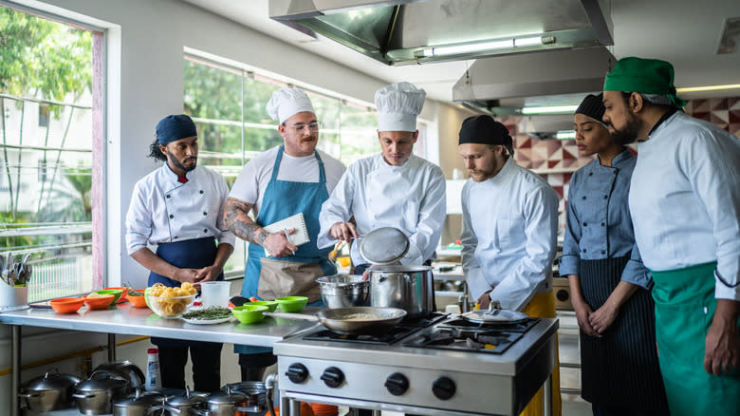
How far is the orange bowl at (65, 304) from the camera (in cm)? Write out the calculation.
Edge pixels: (50, 305), (84, 303)
True size ≈ 13.7 cm
Size in the image = √((84 - 50)² + (305 - 303)²) = 34 px
Focal length ≈ 610 px
Distance from the camera = focal length × true size / size in the image = 610 × 13.7 / 34 = 245.8 cm
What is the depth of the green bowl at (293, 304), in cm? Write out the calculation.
Edge pixels: (274, 301), (308, 301)
True size ≈ 13.0 cm
Size in the image = 308 - 274 = 34 px
Distance from the camera = focal length × true size / size in the image = 610 × 13.0 / 34 = 233.2 cm
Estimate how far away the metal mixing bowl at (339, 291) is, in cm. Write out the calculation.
Edge pixels: (320, 292), (369, 288)
True size ≈ 16.2 cm
Size in the image = √((369 - 320)² + (292 - 288)²) = 49 px
Distance from the camera = focal length × true size / size in the image = 610 × 16.2 / 49 = 201.7 cm
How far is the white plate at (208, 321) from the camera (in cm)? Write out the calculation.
Edge pixels: (183, 320), (235, 319)
True size ≈ 17.9 cm
Size in the image = √((235 - 183)² + (320 - 319)²) = 52 px
Distance from the camera = focal length × true size / size in the image = 610 × 17.9 / 52 = 210.0 cm
